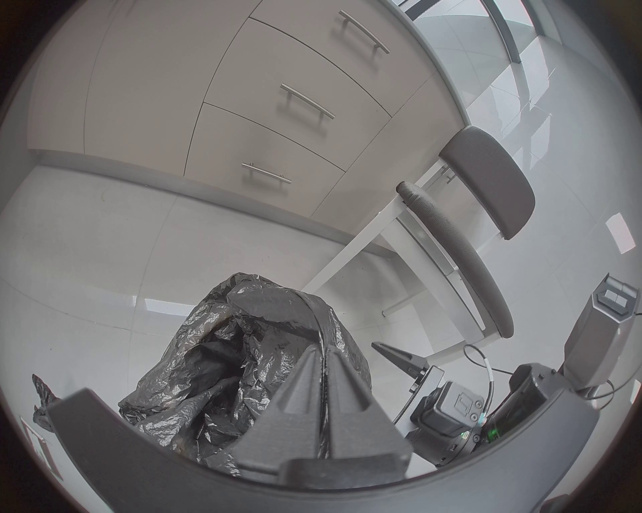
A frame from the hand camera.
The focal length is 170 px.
Prompt: I want the one farther from the camera, point <457, 148> or point <408, 366>.
Response: Point <457, 148>.

Prompt: What's the distance from my viewpoint to point <303, 140> (meters)? Roughly is fine.
Response: About 0.42m.

Prompt: How far off is point <189, 300> from whoever took this picture (meters)? Roughly is fine.
Response: About 0.34m.

Prompt: Depth reading at point <462, 264> (meters)? Roughly is fine.
Response: About 0.22m.

Prompt: Are the camera and point <368, 189> separated by more than 0.3m?
Response: Yes.

Prompt: Distance of point <168, 307> from the lens (meters)? Roughly is fine.
Response: About 0.30m.

